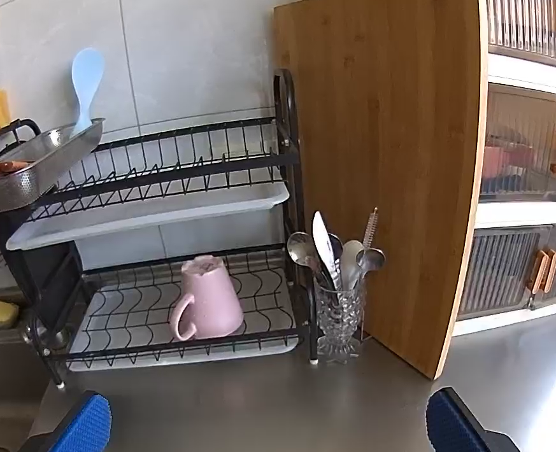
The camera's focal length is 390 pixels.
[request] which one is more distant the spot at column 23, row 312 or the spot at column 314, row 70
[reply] Looks like the spot at column 23, row 312.
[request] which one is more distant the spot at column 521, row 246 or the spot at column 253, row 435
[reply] Looks like the spot at column 521, row 246.
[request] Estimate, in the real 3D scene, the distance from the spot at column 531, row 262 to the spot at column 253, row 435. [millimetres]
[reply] Somewhere around 498 mm.
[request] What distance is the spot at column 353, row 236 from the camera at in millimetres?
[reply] Looks like 560 mm.
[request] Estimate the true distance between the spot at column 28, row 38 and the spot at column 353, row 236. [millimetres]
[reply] That's roughly 645 mm.
